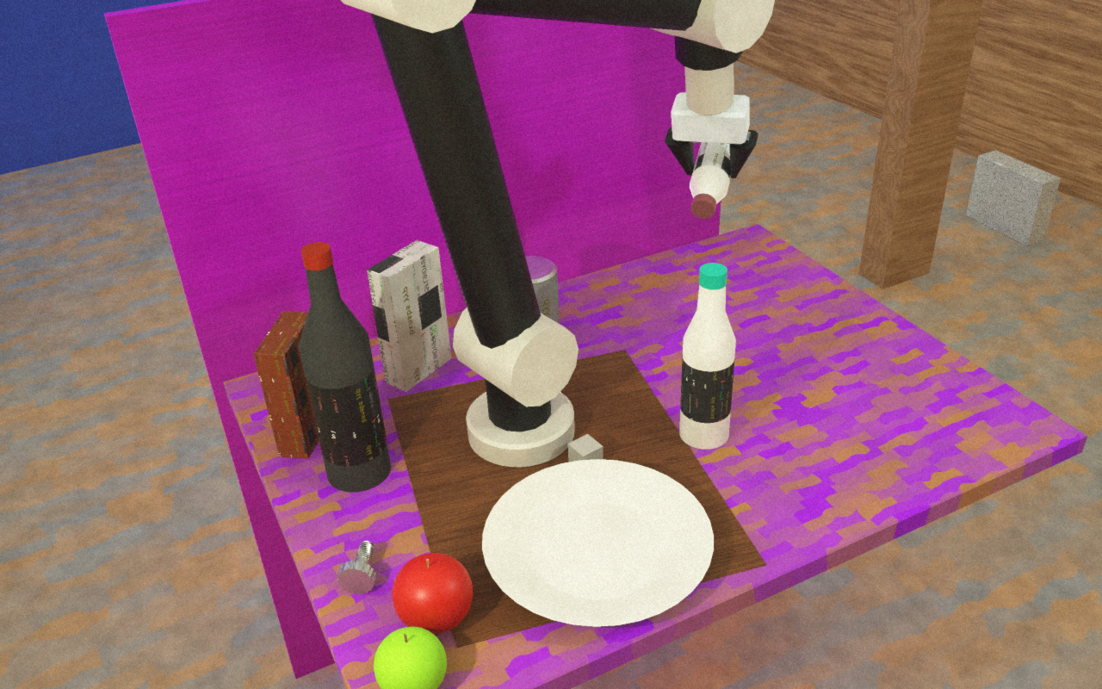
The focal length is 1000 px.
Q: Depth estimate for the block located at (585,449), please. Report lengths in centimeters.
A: around 116.4 centimeters
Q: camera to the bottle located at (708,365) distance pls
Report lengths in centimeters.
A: around 113.1 centimeters
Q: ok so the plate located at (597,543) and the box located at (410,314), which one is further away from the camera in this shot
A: the box
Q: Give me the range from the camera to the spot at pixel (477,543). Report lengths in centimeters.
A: around 108.5 centimeters
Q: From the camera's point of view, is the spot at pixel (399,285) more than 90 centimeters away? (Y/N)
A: Y
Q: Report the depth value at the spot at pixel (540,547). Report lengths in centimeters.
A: around 107.1 centimeters
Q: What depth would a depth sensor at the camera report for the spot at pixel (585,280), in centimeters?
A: around 154.5 centimeters
